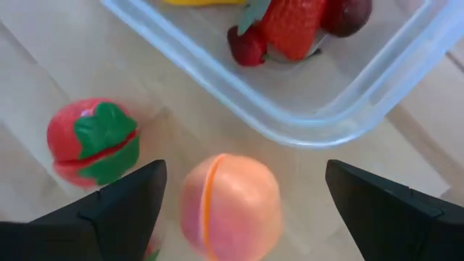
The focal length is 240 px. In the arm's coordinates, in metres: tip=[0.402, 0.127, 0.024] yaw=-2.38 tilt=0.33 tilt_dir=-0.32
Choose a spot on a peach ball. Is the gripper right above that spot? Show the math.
Peach ball: pixel (231, 206)
Spot straight below the gripper: (253, 169)
Error right in the image ≈ -0.009 m
Error up in the image ≈ -0.014 m
Image right, in the arm's axes = (cos(yaw), sin(yaw)) = (cos(-2.38), sin(-2.38)) = (-0.724, -0.690)
Image up, in the arm's axes = (-sin(yaw), cos(yaw)) = (0.690, -0.724)
Move = error right * image right + error up * image up = -0.009 * (-0.724, -0.690) + (-0.014) * (0.690, -0.724) = (-0.003, 0.016) m
Target = tip + move = (0.402, 0.127) + (-0.003, 0.016) = (0.399, 0.143) m
Length of the move = sqrt((-0.003)^2 + 0.016^2) = 0.016 m
Lined up (within 0.02 m)? 0.016 < 0.02, so yes
